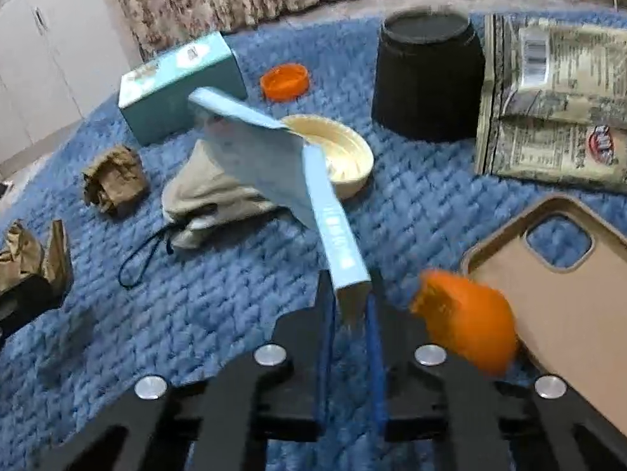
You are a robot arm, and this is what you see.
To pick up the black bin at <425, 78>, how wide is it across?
0.064m.
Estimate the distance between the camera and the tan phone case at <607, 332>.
0.121m.
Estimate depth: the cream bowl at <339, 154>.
0.218m.
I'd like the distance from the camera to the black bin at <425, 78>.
0.215m.
